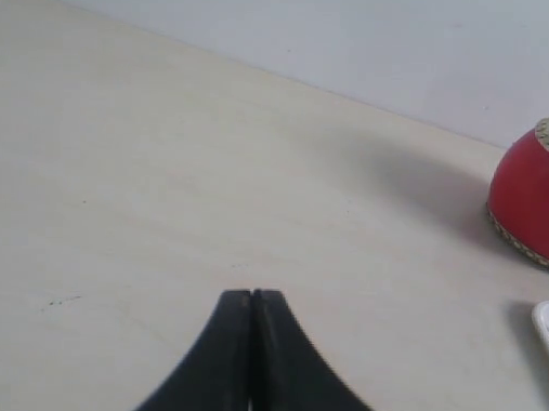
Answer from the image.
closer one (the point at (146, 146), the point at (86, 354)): point at (86, 354)
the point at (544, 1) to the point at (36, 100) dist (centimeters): 52
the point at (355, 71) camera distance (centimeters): 65
